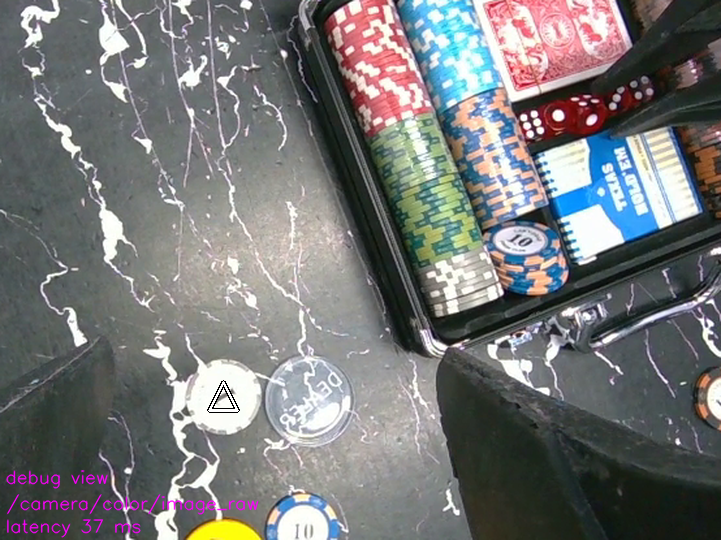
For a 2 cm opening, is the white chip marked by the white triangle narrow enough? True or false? False.
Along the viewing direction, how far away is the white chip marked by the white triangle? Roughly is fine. Approx. 30 cm.
